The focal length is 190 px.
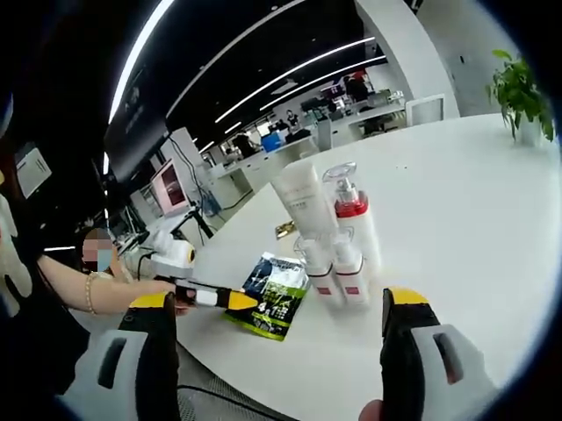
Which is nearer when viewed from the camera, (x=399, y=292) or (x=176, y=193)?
(x=399, y=292)

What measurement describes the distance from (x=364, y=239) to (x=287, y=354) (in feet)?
0.587

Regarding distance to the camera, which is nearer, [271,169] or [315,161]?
[315,161]

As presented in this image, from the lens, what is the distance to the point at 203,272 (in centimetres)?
50.2

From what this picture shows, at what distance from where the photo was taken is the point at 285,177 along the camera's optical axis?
0.213 meters

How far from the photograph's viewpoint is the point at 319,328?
20.7cm

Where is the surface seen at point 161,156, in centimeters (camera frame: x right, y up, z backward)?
(-59.0, 27.4, -77.1)

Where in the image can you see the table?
[457, 210]

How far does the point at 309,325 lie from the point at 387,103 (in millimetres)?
4118

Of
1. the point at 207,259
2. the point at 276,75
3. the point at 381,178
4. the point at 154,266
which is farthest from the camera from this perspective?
the point at 276,75

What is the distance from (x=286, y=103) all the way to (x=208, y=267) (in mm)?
5371

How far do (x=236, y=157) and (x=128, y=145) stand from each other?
4.018 metres

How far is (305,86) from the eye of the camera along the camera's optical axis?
14.436 feet

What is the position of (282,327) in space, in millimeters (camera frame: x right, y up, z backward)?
(6, -170, -232)

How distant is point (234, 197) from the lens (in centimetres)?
397.0

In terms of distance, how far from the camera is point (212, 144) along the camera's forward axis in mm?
4889

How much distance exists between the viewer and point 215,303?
0.819 feet

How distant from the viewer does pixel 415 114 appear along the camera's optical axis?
781 mm
